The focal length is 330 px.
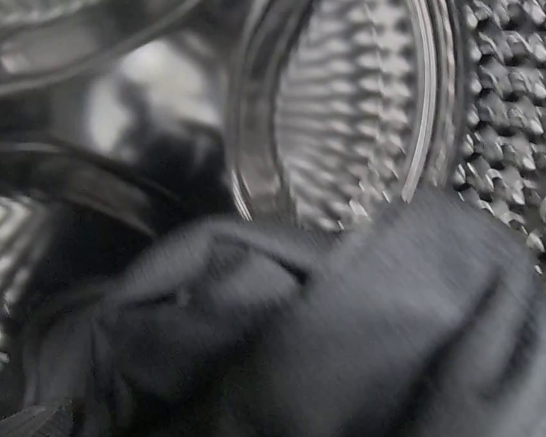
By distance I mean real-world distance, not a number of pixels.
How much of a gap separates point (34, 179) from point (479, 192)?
32.8 centimetres

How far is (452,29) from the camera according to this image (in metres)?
0.253

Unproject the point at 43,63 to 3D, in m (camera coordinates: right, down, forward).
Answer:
(-0.114, -0.082, 0.137)

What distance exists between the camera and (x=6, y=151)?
0.477ft

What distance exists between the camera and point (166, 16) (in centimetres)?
14.9

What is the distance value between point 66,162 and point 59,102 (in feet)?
0.105

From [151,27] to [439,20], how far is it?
0.246m

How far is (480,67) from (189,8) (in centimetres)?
23.4

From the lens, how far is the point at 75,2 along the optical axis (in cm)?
13.6

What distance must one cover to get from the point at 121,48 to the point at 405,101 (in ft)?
0.894

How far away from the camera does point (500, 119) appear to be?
0.242m

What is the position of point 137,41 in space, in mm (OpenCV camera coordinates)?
(-65, -90, 147)

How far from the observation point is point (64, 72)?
0.464 ft

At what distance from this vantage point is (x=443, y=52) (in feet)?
0.889

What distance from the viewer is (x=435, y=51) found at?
277 mm

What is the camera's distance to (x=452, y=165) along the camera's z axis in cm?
29.6

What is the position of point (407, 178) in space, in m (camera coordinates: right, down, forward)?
(0.138, -0.041, 0.335)
